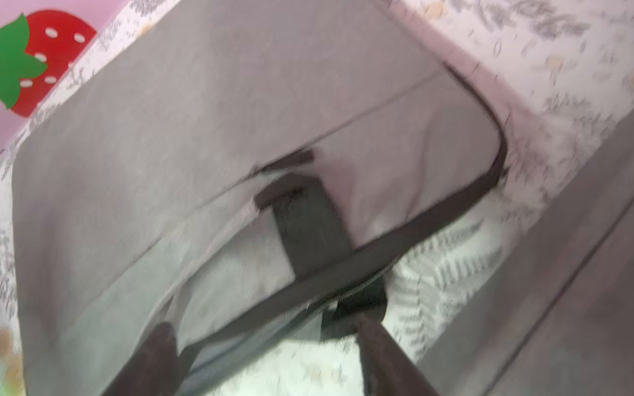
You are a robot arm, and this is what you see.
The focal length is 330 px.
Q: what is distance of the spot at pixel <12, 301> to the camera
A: 315 millimeters.
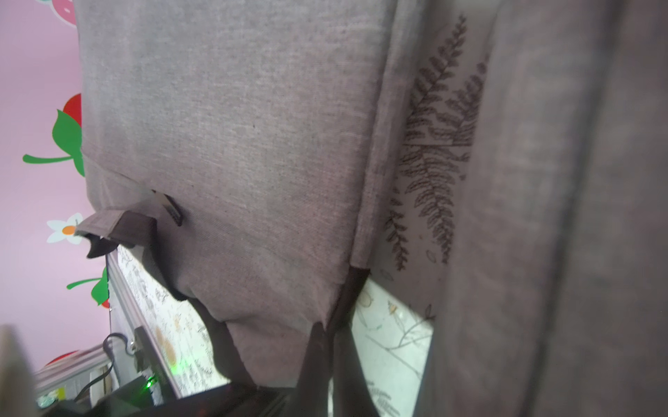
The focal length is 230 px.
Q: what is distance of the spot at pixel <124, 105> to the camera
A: 173 millimeters.
